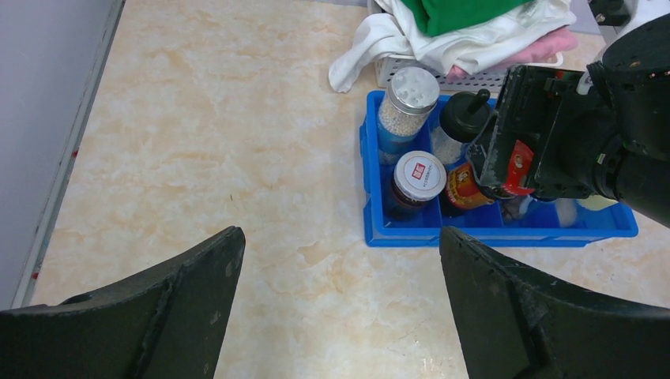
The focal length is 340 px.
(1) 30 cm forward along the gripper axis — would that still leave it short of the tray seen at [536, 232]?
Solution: No.
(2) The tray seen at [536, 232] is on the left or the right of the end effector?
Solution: Right.
